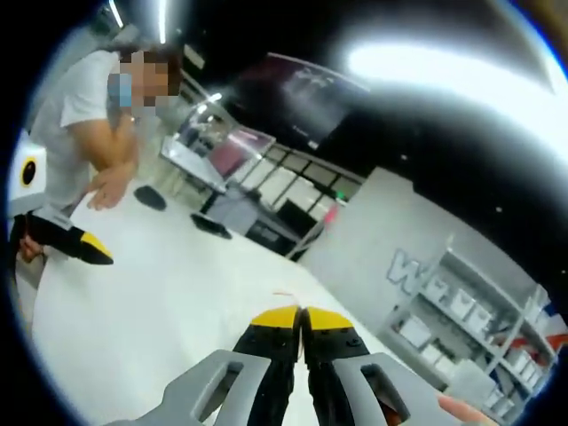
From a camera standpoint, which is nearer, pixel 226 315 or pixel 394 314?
pixel 226 315

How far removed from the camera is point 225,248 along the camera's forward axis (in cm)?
57.9

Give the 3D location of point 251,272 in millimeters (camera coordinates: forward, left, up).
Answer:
(576, 140, -168)

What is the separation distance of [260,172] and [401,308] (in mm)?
4747

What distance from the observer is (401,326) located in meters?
1.693

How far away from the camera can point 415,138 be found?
215.2 centimetres

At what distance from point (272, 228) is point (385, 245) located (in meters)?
1.634

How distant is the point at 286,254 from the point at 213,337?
274.5 centimetres

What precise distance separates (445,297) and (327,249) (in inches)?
75.53

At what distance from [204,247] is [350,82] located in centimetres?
78.5

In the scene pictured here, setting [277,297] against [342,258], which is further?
[342,258]

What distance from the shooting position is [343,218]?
120.47 inches

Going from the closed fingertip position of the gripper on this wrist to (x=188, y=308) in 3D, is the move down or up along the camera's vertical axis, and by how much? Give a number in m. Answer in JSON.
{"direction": "down", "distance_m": 0.091}

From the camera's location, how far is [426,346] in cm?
134.6

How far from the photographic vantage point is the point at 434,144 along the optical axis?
193.2 cm

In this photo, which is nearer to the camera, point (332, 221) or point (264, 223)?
point (264, 223)

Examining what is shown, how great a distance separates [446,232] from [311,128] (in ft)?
8.610

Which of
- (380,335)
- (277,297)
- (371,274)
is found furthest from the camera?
(371,274)

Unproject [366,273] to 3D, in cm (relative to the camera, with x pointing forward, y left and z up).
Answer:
(245.6, -100.1, -76.8)

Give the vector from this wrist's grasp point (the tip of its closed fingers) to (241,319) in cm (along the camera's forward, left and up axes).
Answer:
(20.1, 11.9, -14.6)

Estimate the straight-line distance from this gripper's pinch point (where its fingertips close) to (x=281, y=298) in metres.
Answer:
0.473

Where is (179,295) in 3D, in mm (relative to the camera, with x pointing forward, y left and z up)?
(254, 195, -129)

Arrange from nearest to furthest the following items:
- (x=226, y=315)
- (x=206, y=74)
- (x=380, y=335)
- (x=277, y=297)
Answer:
(x=226, y=315) → (x=277, y=297) → (x=380, y=335) → (x=206, y=74)

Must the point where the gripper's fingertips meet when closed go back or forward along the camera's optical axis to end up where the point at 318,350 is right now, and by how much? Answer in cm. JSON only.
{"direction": "back", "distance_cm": 5.9}

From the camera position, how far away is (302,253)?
3142 mm

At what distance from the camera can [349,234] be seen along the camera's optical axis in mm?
2868

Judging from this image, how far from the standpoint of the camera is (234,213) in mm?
2374
